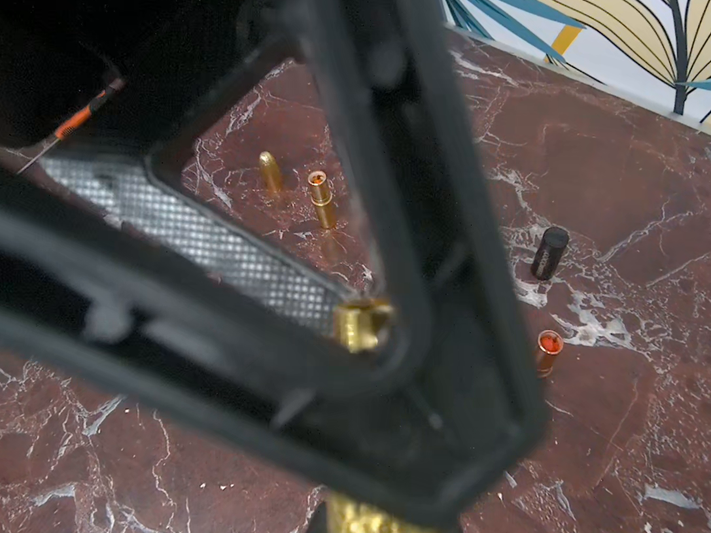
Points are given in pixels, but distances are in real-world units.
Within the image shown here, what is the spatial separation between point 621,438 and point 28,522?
1.426ft

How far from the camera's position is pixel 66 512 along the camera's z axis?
1.088ft

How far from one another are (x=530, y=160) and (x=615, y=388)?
0.230m

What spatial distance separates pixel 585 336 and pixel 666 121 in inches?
10.62

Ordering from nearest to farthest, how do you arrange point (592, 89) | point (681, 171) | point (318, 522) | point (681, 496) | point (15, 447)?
1. point (318, 522)
2. point (681, 496)
3. point (15, 447)
4. point (681, 171)
5. point (592, 89)

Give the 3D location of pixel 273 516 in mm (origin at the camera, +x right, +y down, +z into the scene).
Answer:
(-57, 164, 312)

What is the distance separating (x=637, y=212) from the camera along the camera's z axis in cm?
40.5

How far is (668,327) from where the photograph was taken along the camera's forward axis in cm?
34.6

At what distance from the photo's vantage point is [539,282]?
38.1 cm

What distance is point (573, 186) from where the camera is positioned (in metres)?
0.430

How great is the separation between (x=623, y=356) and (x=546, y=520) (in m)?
0.135

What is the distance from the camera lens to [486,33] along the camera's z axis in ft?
1.951

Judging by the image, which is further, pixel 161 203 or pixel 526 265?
pixel 526 265

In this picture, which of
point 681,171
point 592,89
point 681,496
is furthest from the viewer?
point 592,89

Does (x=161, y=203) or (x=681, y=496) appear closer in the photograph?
(x=161, y=203)

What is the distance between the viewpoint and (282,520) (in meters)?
0.310

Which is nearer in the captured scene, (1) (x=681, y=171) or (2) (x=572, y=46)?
(1) (x=681, y=171)

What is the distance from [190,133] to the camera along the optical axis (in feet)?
0.292

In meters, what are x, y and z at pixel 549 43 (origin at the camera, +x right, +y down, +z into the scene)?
(0.245, -0.261, 0.544)

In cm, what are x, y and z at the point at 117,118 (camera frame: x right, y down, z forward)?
(-4.5, -2.6, 8.7)

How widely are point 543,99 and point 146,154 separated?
510 mm

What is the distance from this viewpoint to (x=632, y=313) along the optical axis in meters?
0.356

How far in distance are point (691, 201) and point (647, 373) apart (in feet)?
0.593
